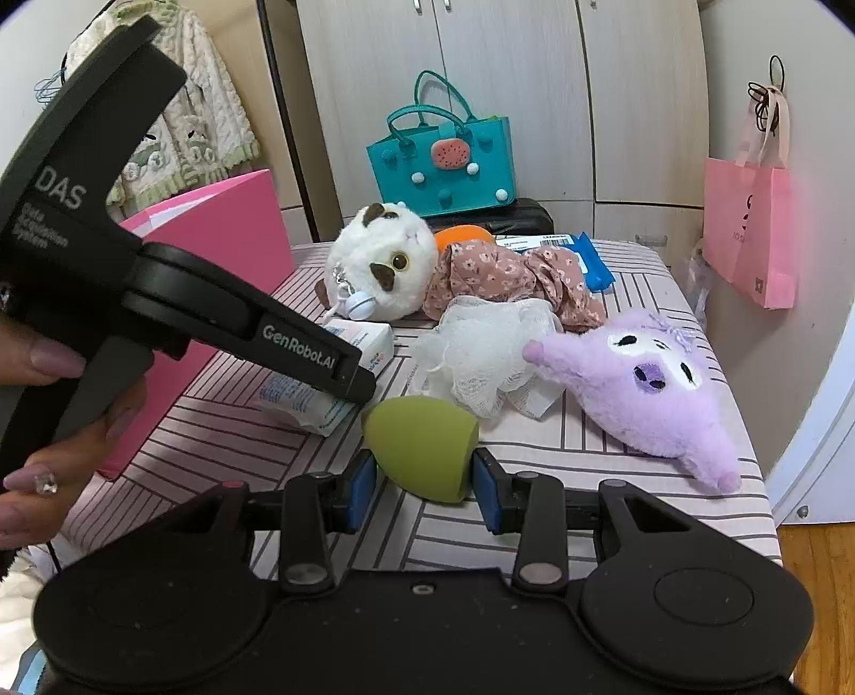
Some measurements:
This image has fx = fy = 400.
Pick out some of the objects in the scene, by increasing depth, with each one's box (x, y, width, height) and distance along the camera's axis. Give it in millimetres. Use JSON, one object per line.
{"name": "purple plush toy", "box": [523, 310, 218, 183], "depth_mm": 151}
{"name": "white mesh bath sponge", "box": [410, 296, 153, 122], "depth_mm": 169}
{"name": "white tissue packet", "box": [252, 319, 142, 118], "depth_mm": 194}
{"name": "brown floral scrunchie", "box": [423, 240, 183, 93], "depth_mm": 198}
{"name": "white plush toy", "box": [316, 203, 122, 119], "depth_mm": 235}
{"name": "orange round object", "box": [434, 225, 61, 27], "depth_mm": 271}
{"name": "pink box", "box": [99, 170, 197, 310], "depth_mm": 295}
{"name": "teal handbag", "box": [367, 70, 150, 147], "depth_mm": 764}
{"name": "fluffy cream sweater", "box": [67, 0, 192, 209], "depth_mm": 898}

